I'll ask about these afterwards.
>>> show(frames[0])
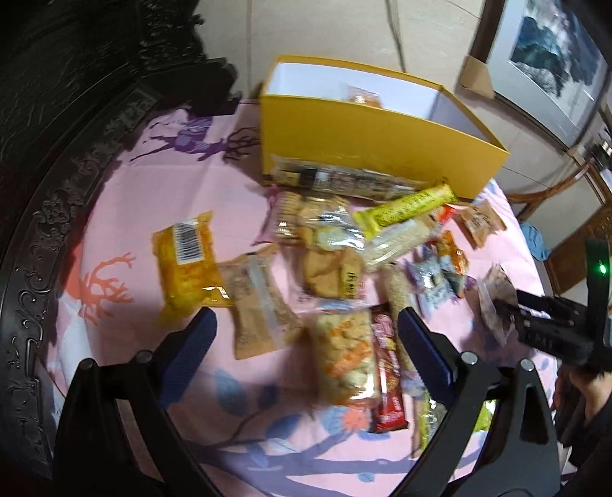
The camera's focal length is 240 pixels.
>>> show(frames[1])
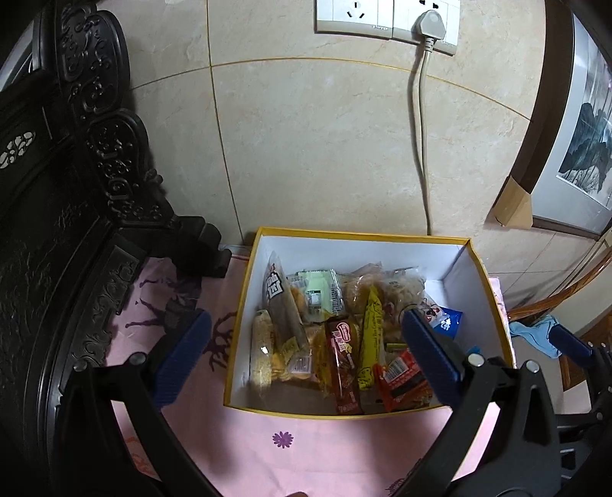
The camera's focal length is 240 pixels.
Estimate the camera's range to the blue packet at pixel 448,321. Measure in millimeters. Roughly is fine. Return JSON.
{"estimate_mm": 301}
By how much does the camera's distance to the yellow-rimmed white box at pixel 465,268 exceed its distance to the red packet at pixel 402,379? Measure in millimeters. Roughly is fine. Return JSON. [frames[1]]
{"estimate_mm": 99}
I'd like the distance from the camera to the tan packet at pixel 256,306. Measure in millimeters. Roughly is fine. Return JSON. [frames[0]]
{"estimate_mm": 183}
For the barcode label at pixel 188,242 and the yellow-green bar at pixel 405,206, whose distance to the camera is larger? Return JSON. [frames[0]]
{"estimate": "yellow-green bar"}
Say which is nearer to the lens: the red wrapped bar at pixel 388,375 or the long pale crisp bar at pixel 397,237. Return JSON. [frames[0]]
{"estimate": "red wrapped bar"}
